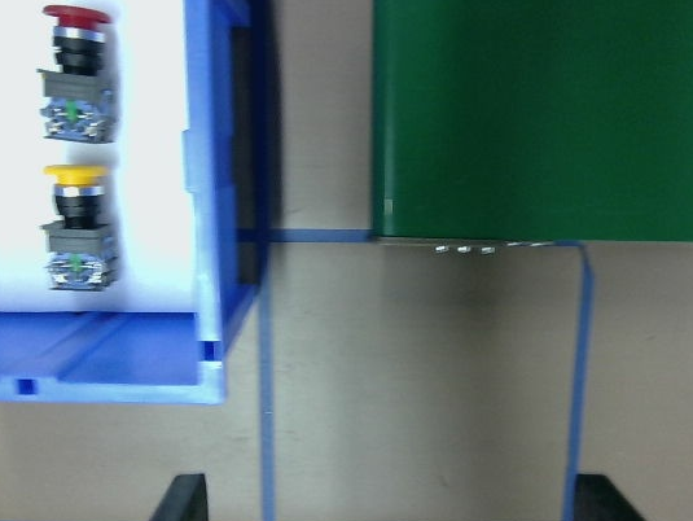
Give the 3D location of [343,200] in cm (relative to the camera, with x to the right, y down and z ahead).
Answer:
(-0.2, -4.3, 43.2)

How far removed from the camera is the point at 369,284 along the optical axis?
445 millimetres

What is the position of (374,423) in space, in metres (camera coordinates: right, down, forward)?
(0.022, 0.127, 0.466)

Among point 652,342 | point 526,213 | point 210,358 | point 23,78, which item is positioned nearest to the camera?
point 210,358

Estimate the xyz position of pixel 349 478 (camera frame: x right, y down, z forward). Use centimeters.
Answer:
(0.2, 17.4, 47.5)

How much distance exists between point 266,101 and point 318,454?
270 mm

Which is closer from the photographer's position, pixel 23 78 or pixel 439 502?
pixel 23 78

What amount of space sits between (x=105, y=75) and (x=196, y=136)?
141mm

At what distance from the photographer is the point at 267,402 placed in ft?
1.513

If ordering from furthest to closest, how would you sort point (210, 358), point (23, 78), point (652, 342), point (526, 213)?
point (652, 342), point (23, 78), point (526, 213), point (210, 358)

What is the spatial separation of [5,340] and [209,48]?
0.229 meters

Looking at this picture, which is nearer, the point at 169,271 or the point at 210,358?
the point at 210,358

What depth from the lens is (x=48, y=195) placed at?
0.413 m

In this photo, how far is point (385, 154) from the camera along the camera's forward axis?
35.9 cm

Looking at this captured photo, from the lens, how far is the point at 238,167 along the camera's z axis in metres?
0.426

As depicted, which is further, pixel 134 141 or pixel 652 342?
pixel 652 342

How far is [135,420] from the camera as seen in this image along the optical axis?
0.462m

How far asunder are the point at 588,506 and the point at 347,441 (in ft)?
1.143

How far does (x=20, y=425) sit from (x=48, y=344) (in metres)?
0.135

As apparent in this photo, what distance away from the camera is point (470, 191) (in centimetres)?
36.1

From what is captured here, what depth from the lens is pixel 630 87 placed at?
35.3 cm

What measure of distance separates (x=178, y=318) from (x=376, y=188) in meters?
0.169

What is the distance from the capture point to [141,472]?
47.0 cm
